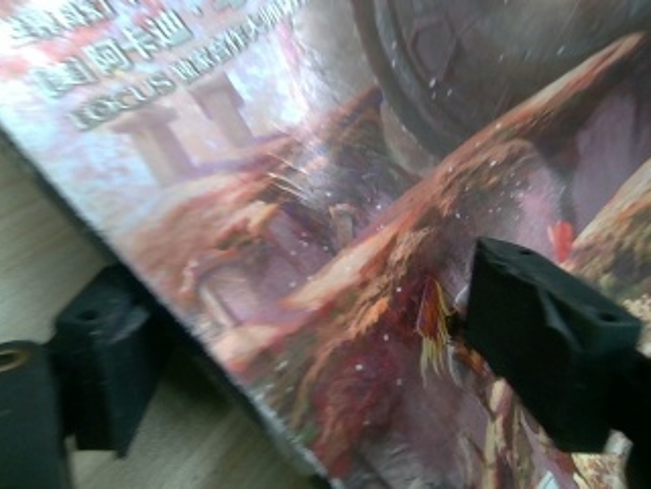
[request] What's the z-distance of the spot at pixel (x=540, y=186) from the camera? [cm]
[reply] About 12.1 cm
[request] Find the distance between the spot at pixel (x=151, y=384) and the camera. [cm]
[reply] About 7.6 cm
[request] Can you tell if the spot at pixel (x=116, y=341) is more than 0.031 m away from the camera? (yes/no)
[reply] Yes
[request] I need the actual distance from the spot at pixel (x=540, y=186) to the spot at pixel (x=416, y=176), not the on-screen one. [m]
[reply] About 0.039 m
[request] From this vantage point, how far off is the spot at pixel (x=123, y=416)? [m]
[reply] About 0.065 m
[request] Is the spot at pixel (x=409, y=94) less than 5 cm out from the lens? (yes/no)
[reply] No
